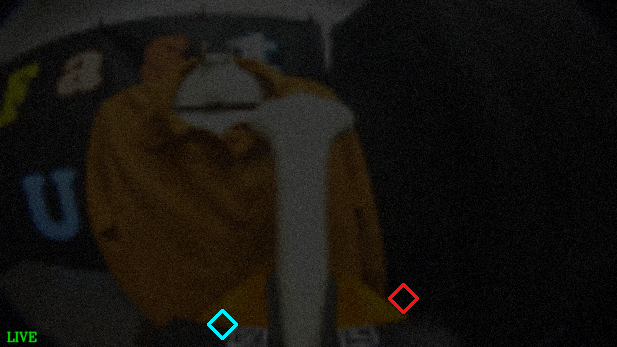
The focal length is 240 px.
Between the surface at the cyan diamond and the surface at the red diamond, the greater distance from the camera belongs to the surface at the red diamond.
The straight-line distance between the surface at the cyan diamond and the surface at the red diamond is 86.0 centimetres.
